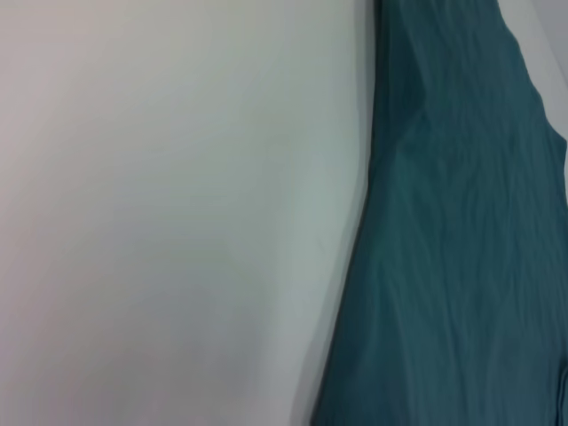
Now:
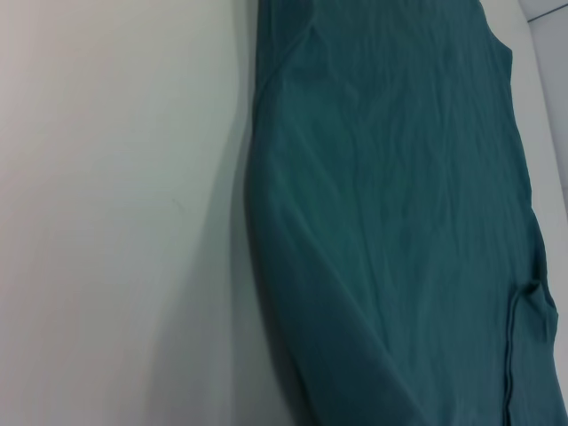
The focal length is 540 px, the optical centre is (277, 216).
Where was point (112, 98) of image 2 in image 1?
[286, 156]
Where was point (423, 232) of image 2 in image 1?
[492, 297]
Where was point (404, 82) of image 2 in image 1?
[478, 162]
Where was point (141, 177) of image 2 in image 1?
[301, 217]
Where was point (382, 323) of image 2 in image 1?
[460, 371]
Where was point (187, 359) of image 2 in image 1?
[325, 367]
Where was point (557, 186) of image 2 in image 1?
out of view
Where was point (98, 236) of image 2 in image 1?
[275, 258]
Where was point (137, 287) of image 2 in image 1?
[296, 302]
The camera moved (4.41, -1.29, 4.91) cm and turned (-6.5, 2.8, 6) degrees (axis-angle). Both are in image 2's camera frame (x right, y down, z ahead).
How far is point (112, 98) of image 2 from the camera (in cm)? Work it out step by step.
In image 1: (286, 156)
Lens distortion: small
With the camera's turn undone = (286, 156) rotated by (6.5, -2.8, -6) degrees = (250, 94)
Shift in x = 250 - 112 = 138 px
Pixels from centre = 250 - 277 = -27 px
Depth = (focal length * move right - pixels from centre * move ahead) / shift = (540 * 4.41 - (-27) * 4.91) / 138 = (2381.4 - (-132.57)) / 138 = 2513.97 / 138 = 18.2 cm
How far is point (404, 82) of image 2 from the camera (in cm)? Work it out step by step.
In image 1: (478, 162)
Lens distortion: small
With the camera's turn undone = (478, 162) rotated by (6.5, -2.8, -6) degrees = (442, 81)
Shift in x = 442 - 404 = 38 px
Pixels from centre = 442 - 277 = 165 px
Depth = (focal length * move right - pixels from centre * move ahead) / shift = (540 * 4.41 - 165 * 4.91) / 38 = (2381.4 - 810.15) / 38 = 1571.25 / 38 = 41.3 cm
